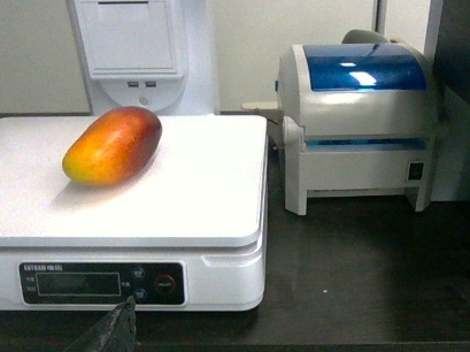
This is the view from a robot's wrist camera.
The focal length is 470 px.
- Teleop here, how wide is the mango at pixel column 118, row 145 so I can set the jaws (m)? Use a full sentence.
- The physical width of the mango at pixel column 118, row 145 comes out to 0.059 m.
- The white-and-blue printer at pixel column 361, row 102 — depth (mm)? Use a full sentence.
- The white-and-blue printer at pixel column 361, row 102 has a depth from the camera of 490 mm.
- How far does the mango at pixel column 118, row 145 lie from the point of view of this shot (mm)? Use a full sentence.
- The mango at pixel column 118, row 145 has a depth from the camera of 410 mm.
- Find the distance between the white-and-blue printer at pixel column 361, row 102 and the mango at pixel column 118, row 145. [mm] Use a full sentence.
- The distance of the white-and-blue printer at pixel column 361, row 102 from the mango at pixel column 118, row 145 is about 249 mm.
